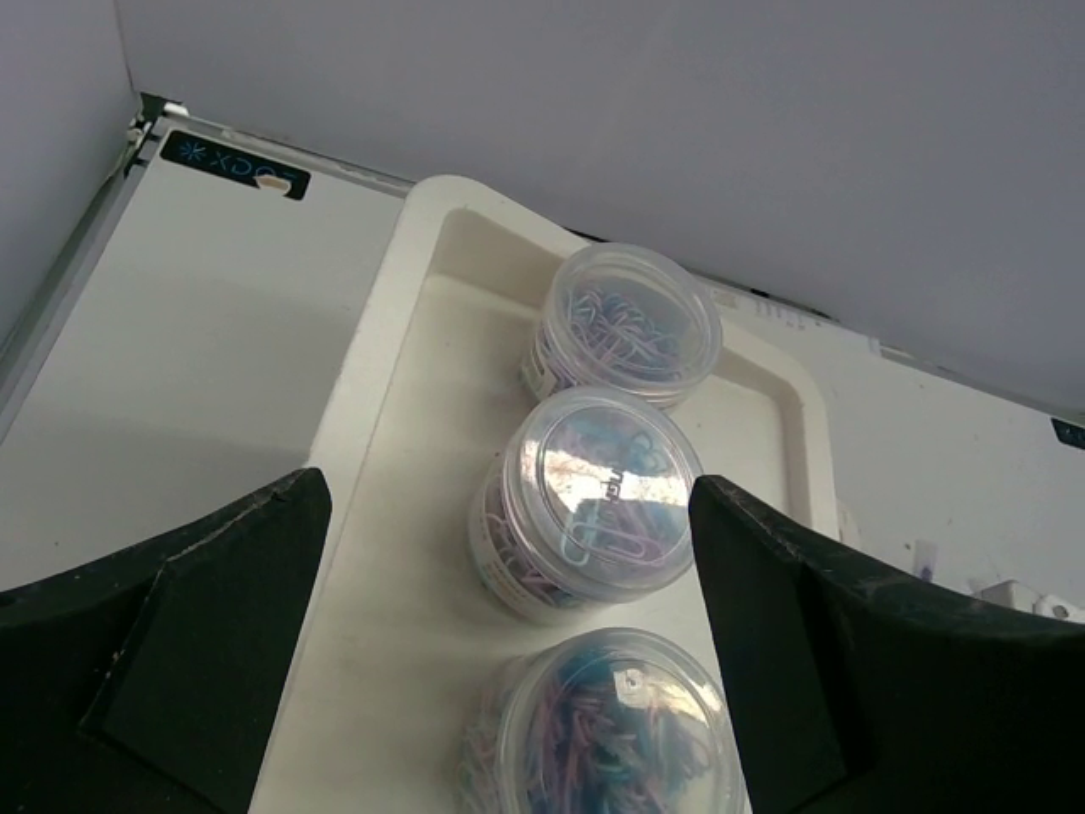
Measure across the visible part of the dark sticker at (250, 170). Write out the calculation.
Actual size ≈ 11.3 cm
Edges: (165, 143), (307, 188)
Apparent size = √((307 - 165)² + (188 - 143)²) = 149 px
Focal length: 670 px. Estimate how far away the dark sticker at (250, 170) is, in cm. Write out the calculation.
Depth = focal length × actual size / apparent size = 670 × 11.3 / 149 = 50.8 cm
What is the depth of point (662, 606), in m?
0.233
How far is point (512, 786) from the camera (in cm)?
14.9
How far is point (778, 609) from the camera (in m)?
0.097
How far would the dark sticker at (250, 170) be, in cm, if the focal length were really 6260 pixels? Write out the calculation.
Depth = focal length × actual size / apparent size = 6260 × 11.3 / 149 = 474.8 cm
